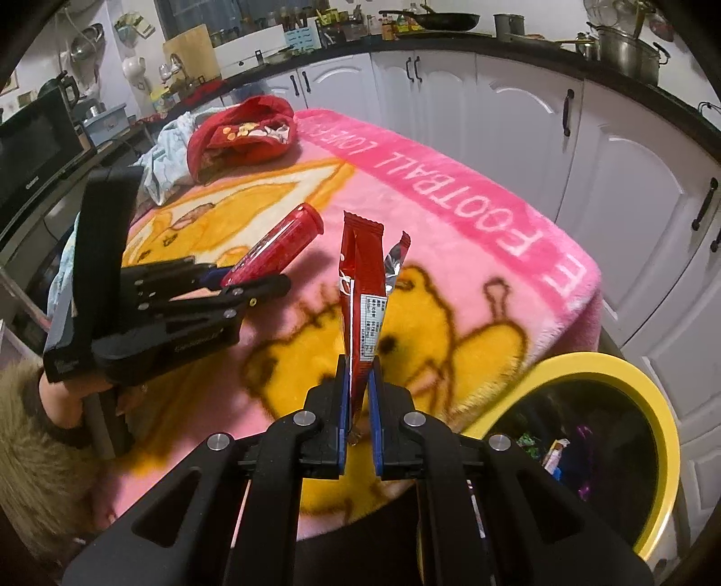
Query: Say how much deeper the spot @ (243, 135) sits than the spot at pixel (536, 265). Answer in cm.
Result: About 15.5 cm.
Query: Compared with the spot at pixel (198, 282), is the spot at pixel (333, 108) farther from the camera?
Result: Yes.
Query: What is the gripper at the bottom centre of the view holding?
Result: It is holding a torn, mostly red wrapper with a white printed label.
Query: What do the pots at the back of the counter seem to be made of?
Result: They seem to be made of shiny metal, probably stainless steel.
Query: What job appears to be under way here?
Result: It looks like someone is clearing litter off the table and into a bin using hand-held grippers.
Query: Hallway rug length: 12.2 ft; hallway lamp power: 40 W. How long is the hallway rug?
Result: 12.2 ft
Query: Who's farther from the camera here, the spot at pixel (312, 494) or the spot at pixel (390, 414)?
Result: The spot at pixel (312, 494).
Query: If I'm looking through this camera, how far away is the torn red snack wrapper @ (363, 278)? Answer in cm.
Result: About 11.3 cm.
